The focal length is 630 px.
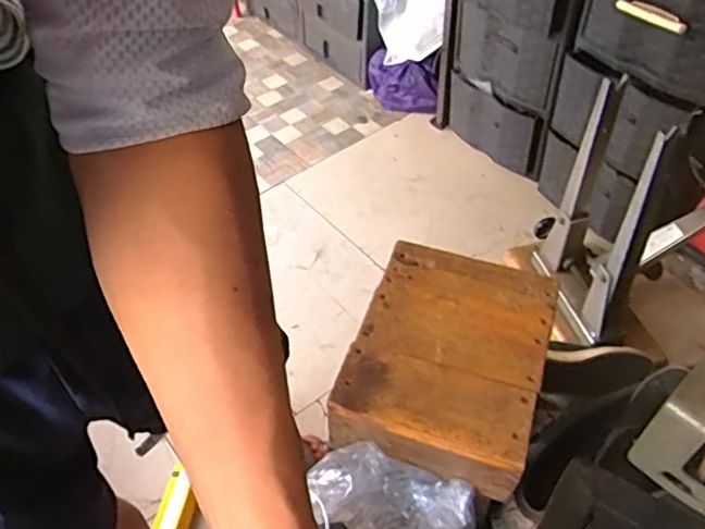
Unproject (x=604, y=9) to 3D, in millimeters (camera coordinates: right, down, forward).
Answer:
(509, -516, 1268)

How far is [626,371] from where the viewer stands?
1.173m

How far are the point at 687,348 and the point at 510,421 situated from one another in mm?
752

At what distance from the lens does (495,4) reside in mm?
1447

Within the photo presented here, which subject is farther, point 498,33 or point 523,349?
point 498,33

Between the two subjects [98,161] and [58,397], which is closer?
[98,161]

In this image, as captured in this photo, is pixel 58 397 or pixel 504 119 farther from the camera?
pixel 504 119

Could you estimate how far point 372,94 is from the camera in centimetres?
198.2

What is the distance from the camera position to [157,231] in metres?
0.278

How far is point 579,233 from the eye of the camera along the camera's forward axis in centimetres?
136.3

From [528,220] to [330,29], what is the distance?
0.948 metres

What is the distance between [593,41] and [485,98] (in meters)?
0.379

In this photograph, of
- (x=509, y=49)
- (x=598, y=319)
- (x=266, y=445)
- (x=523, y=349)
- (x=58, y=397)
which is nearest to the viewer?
(x=266, y=445)

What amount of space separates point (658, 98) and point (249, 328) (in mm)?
1228

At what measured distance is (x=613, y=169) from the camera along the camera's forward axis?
1400 mm

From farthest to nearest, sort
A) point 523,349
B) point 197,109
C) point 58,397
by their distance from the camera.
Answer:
point 523,349, point 58,397, point 197,109

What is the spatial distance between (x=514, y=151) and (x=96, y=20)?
5.020 feet

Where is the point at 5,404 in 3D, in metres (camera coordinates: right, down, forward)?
(-0.245, 0.099, 0.444)

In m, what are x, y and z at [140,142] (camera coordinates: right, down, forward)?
(-0.096, -0.055, 0.284)

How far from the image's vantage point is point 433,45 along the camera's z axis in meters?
1.746

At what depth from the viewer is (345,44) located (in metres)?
2.010

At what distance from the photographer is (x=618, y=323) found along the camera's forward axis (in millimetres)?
1277

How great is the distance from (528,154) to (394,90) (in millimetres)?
500
